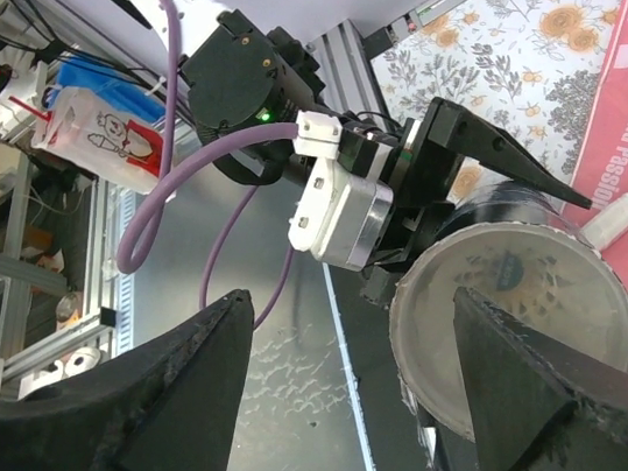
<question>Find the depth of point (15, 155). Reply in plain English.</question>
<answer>Roughly 111.7 inches from the viewpoint.</answer>
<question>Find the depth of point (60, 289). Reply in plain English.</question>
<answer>Roughly 94.6 inches from the viewpoint.</answer>
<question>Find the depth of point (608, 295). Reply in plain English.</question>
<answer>Roughly 5.0 inches from the viewpoint.</answer>
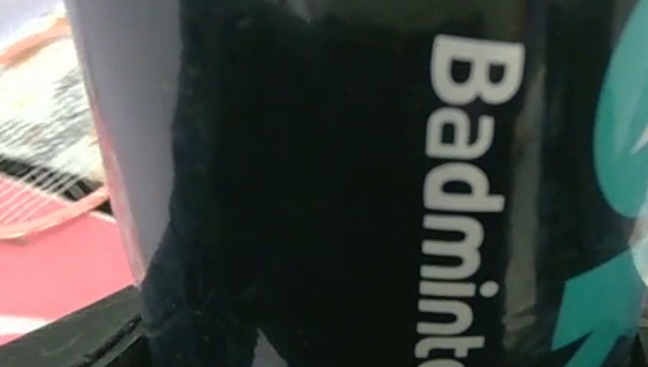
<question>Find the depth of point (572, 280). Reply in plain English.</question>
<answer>Roughly 2.6 inches from the viewpoint.</answer>
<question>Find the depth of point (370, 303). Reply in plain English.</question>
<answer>Roughly 2.6 inches from the viewpoint.</answer>
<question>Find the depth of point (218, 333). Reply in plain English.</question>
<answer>Roughly 2.9 inches from the viewpoint.</answer>
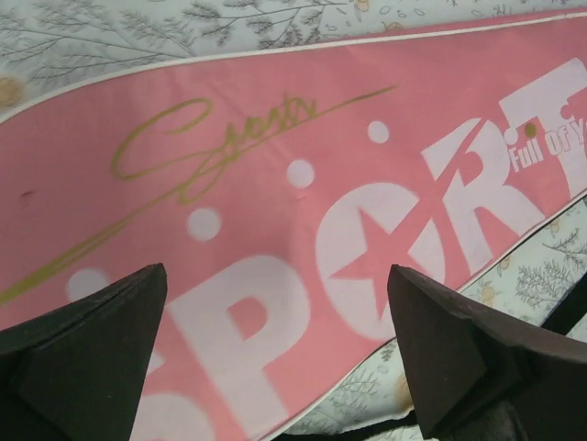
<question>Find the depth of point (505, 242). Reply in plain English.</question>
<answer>Roughly 11.9 inches from the viewpoint.</answer>
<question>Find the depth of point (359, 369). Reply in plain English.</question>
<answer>Roughly 11.5 inches from the viewpoint.</answer>
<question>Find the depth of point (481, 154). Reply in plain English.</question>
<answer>Roughly 11.6 inches from the viewpoint.</answer>
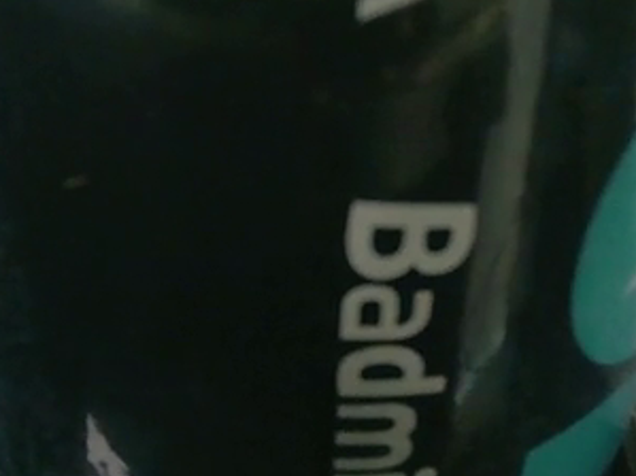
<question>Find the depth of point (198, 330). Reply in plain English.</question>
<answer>Roughly 2.3 inches from the viewpoint.</answer>
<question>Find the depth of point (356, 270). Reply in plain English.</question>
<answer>Roughly 2.1 inches from the viewpoint.</answer>
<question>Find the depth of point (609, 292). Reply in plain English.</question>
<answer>Roughly 2.4 inches from the viewpoint.</answer>
